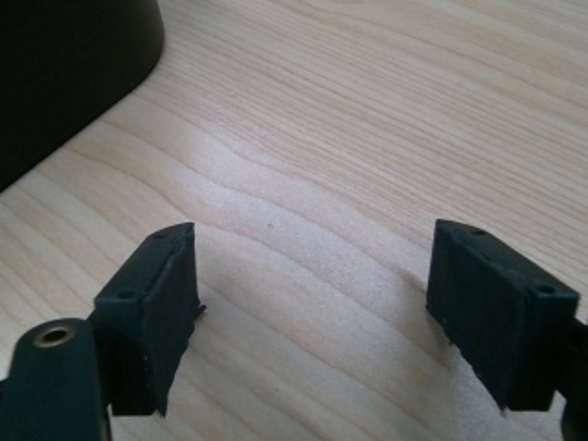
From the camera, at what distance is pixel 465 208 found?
122 mm

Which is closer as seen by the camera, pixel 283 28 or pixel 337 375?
pixel 337 375

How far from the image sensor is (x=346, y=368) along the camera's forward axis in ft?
0.320

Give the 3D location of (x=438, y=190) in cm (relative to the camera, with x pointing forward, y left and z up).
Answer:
(12.5, -4.5, 0.9)

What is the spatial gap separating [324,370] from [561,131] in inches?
4.55

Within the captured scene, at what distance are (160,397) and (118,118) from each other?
0.342 feet

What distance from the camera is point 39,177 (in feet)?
0.405

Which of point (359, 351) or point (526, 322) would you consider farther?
point (359, 351)

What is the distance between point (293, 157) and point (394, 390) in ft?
0.245

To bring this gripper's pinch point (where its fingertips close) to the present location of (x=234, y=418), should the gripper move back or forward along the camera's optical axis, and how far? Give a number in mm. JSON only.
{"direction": "back", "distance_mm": 21}

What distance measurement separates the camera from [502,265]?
2.77 inches

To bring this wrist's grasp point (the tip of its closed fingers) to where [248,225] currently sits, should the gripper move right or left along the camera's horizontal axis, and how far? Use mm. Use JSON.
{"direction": "left", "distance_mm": 18}

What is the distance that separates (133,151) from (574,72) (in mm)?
165

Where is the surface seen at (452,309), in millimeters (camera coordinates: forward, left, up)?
(83, -33, -18)

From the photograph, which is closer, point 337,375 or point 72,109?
point 337,375

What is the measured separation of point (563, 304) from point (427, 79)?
0.364ft

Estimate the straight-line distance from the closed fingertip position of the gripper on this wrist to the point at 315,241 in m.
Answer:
0.004

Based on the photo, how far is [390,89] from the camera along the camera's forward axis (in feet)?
0.485

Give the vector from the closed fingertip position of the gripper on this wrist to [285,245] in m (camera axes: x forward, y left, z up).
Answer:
(0.002, 0.007, 0.002)

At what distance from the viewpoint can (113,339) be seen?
0.061m

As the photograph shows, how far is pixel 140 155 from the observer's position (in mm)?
129

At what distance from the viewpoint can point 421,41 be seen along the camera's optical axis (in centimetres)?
16.3

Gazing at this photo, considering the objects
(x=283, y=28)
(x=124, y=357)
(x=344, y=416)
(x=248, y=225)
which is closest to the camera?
(x=124, y=357)

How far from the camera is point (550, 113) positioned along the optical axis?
144 millimetres

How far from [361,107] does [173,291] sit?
0.324 feet

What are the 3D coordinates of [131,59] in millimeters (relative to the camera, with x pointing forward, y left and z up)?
(137, 57, 56)

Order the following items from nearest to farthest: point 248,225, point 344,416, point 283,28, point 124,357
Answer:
point 124,357 < point 344,416 < point 248,225 < point 283,28
